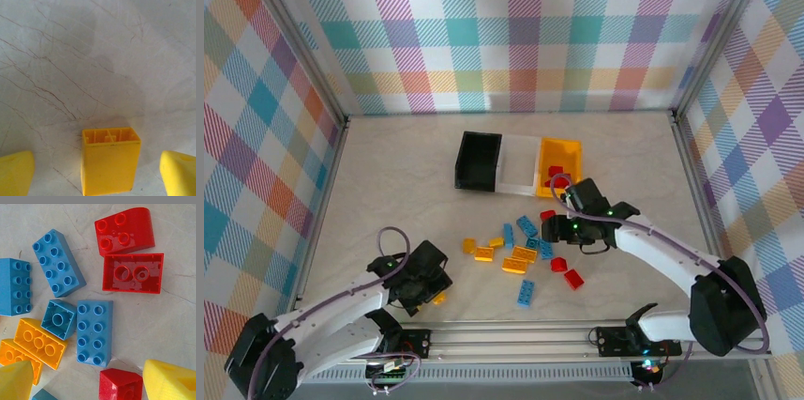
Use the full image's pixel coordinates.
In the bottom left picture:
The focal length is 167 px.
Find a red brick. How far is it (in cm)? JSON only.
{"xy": [118, 386], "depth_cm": 14.5}
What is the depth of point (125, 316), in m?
0.17
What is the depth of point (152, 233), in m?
0.15
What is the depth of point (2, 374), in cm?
7.3
